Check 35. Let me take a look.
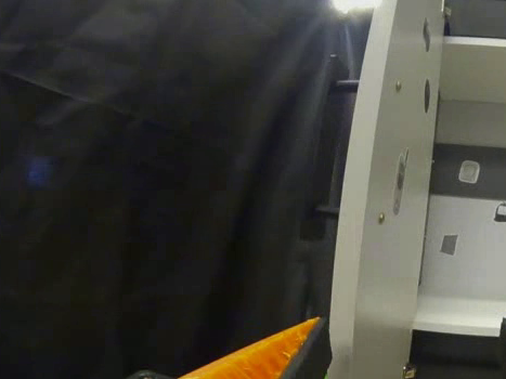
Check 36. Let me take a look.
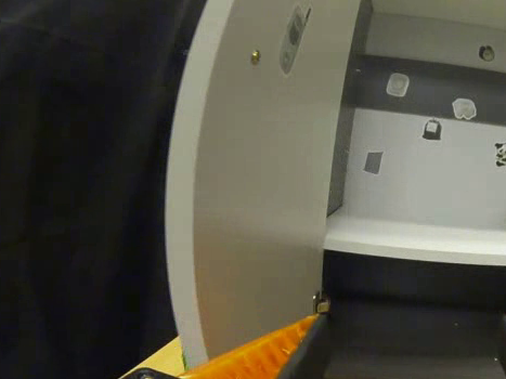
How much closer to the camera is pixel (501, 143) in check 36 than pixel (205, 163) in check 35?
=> 0.29 meters.
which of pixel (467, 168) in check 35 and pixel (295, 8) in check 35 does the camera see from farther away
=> Pixel (295, 8) in check 35.
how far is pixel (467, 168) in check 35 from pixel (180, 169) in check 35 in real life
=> 0.61 meters.
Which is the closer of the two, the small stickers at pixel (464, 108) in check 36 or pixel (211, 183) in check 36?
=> Pixel (211, 183) in check 36.
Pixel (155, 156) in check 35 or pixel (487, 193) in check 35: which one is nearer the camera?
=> Pixel (487, 193) in check 35.
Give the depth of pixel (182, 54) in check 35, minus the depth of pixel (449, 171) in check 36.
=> 0.13 meters.
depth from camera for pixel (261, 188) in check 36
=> 0.20 meters.
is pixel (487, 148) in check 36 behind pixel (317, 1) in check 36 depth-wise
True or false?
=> True.
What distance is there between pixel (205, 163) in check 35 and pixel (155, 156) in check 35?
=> 0.15 meters.
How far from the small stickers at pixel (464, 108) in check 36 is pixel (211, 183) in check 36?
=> 0.59 meters.
